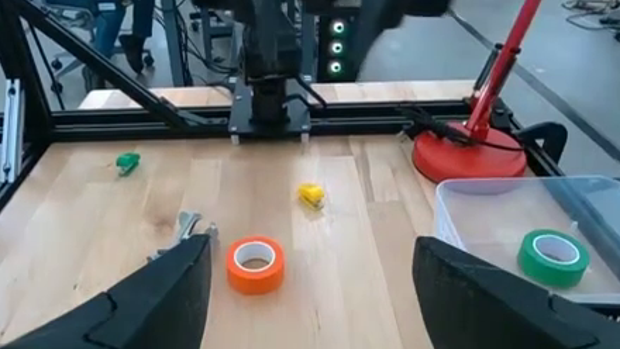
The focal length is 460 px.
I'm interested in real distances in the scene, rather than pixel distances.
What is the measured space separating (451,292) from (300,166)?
22.20 inches

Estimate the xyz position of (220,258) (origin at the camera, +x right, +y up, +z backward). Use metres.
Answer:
(-0.100, -0.093, -0.503)

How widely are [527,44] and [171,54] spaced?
101.19 inches

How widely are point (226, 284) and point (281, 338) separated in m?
0.087

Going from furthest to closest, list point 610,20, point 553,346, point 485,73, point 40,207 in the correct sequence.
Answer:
point 610,20, point 485,73, point 40,207, point 553,346

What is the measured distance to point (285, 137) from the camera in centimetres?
71.4

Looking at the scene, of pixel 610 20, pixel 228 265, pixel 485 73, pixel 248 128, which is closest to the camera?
pixel 228 265

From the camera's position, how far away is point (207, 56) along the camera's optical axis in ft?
9.179

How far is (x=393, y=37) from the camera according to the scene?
134.83 inches

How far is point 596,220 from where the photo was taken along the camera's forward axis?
0.536 meters

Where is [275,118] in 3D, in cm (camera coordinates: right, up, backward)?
(-5.4, 8.5, -70.1)

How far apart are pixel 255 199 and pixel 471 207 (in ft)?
0.886

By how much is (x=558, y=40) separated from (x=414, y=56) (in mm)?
1187

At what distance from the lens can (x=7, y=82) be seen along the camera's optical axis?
2.062 feet

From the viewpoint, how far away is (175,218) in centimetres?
55.6

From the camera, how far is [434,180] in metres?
0.628

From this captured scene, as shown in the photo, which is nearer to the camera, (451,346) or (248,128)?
(451,346)

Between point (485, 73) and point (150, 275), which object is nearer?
point (150, 275)

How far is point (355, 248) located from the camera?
521mm

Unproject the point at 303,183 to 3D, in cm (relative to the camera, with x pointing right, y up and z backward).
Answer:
(-1.0, -1.2, -61.9)

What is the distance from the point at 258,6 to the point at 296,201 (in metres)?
0.323

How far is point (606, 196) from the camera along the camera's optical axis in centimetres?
51.7

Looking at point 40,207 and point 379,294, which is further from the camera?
point 40,207
